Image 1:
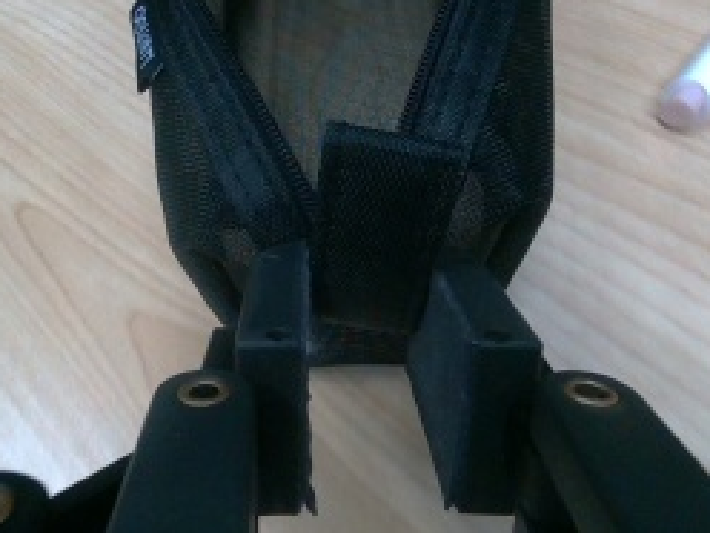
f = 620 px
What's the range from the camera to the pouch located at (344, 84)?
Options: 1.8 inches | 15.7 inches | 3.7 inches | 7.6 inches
7.6 inches
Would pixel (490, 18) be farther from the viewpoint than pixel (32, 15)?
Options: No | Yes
No
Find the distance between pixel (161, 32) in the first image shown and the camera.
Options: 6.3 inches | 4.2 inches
4.2 inches
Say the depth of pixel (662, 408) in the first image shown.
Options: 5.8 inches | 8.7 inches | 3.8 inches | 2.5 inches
5.8 inches
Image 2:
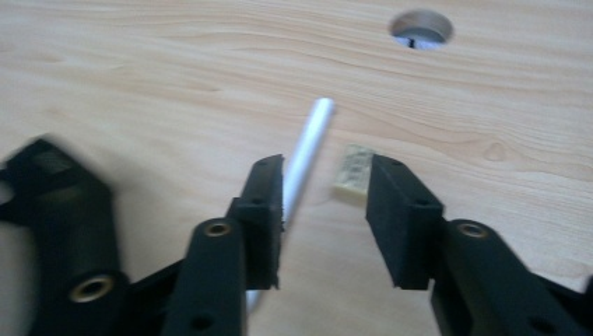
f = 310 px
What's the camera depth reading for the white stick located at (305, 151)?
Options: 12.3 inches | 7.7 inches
7.7 inches
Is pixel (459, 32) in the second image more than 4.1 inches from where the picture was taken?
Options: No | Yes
Yes
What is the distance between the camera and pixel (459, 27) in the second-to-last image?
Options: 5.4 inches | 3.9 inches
3.9 inches
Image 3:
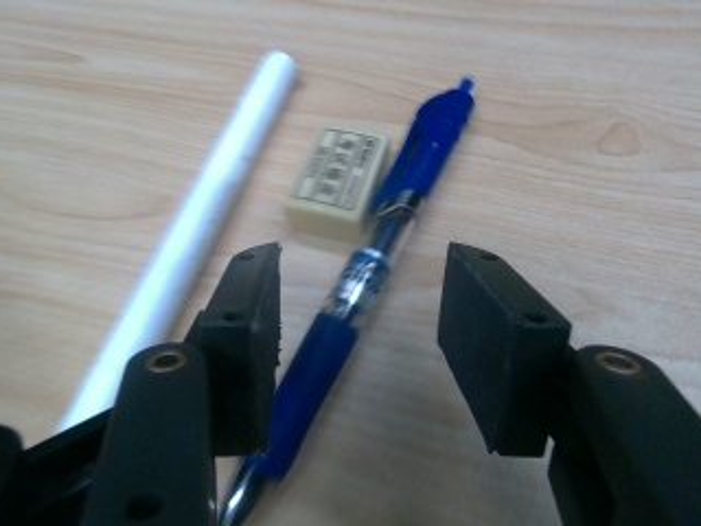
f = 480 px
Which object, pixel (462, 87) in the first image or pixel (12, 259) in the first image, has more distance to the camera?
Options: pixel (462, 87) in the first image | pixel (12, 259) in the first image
pixel (12, 259) in the first image
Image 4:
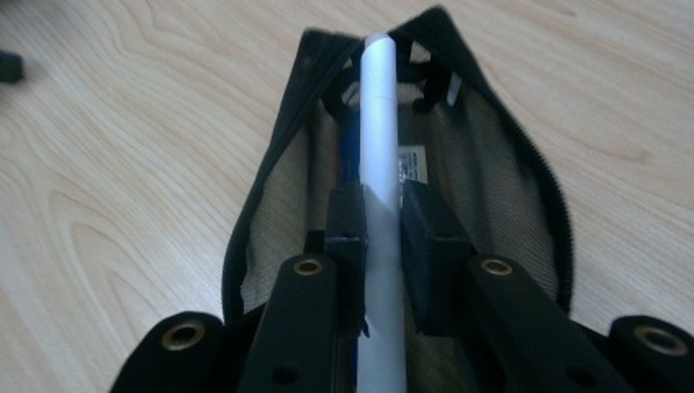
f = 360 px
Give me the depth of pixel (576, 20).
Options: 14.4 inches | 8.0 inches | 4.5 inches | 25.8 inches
8.0 inches
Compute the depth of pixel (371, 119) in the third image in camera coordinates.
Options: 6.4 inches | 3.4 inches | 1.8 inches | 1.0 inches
6.4 inches
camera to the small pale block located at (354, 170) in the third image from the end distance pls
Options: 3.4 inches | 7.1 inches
7.1 inches
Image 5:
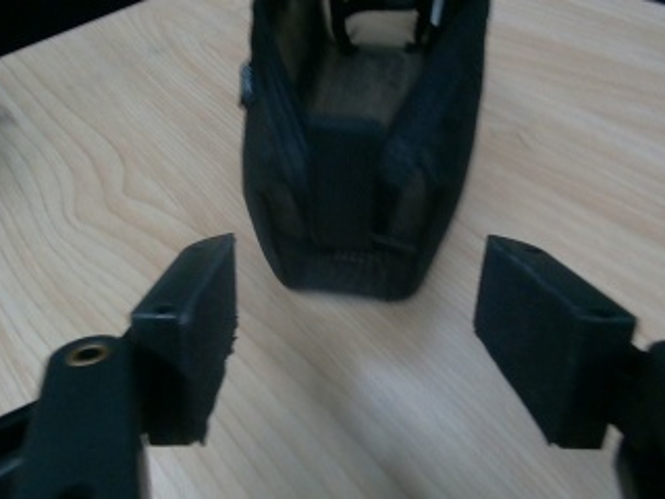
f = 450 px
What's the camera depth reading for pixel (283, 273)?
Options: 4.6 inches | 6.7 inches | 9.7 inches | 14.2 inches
6.7 inches
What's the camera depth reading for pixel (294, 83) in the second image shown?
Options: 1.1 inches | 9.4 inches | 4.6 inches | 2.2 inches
9.4 inches
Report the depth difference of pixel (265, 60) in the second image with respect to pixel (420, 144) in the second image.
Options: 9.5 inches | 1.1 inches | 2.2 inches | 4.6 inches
2.2 inches
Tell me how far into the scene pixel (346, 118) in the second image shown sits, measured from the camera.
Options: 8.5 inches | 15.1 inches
8.5 inches
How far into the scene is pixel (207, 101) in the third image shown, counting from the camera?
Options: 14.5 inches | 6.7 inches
6.7 inches
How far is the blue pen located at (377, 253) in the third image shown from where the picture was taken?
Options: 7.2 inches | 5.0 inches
5.0 inches
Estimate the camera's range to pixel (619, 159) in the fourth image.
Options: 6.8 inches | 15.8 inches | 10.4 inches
6.8 inches
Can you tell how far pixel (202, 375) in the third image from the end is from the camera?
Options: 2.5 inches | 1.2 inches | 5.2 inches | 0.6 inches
2.5 inches
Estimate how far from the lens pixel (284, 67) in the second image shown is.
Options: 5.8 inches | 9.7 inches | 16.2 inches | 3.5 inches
9.7 inches
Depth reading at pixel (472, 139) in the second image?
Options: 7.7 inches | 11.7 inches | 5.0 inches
7.7 inches
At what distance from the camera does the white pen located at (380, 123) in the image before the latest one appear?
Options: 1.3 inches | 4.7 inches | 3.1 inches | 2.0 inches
4.7 inches
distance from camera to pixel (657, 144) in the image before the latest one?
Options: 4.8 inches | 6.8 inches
6.8 inches
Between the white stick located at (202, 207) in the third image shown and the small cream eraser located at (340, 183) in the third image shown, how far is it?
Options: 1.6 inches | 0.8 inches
1.6 inches
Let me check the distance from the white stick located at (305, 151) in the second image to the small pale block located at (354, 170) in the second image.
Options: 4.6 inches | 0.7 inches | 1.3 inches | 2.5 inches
1.3 inches
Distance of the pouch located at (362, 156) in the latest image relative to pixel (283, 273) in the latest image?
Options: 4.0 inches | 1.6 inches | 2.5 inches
2.5 inches
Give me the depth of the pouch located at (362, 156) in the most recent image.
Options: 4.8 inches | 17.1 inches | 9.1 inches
4.8 inches
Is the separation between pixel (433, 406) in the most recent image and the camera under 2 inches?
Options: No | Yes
No
